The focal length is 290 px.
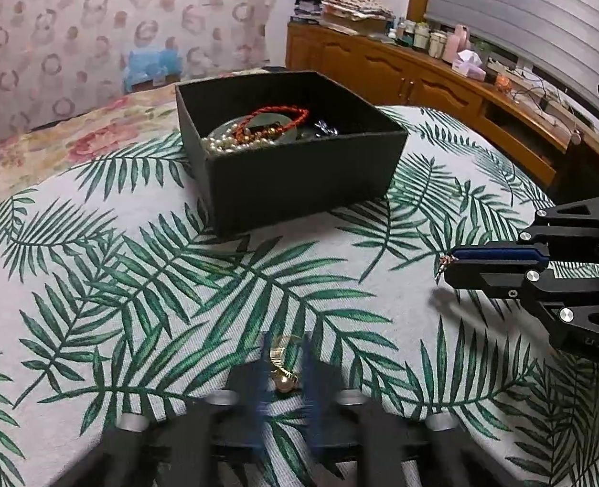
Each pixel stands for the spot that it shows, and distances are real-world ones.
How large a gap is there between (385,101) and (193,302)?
1.56m

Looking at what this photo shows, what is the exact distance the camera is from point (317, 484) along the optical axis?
0.294 ft

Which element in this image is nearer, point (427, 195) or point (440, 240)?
point (440, 240)

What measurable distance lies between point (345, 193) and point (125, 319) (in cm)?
15.1

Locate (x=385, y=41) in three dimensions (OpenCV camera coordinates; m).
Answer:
(0.487, -1.134, 1.308)

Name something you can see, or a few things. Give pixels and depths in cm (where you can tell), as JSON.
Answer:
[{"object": "leaf-print cloth", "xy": [96, 276], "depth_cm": 14.1}, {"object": "gold ring", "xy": [282, 365]}, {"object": "black box", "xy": [301, 176], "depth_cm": 16.1}, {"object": "pearl strand", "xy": [225, 143]}, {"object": "red cord bracelet", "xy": [277, 116]}]

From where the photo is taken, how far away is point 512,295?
0.12 m

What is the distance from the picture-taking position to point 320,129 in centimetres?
21.0

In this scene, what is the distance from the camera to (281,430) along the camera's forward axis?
10.4 cm

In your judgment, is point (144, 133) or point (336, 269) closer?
point (336, 269)

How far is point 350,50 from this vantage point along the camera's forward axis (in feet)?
4.67

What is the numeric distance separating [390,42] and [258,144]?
64.32 inches

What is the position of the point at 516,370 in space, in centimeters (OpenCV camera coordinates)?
(13.4, 7.3, 13.1)

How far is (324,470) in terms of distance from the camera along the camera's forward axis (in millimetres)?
94

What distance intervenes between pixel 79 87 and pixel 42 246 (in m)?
1.91

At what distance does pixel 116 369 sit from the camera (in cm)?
11.0

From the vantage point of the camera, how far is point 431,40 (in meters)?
1.24

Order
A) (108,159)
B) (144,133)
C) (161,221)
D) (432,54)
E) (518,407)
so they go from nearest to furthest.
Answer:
(518,407), (161,221), (108,159), (144,133), (432,54)
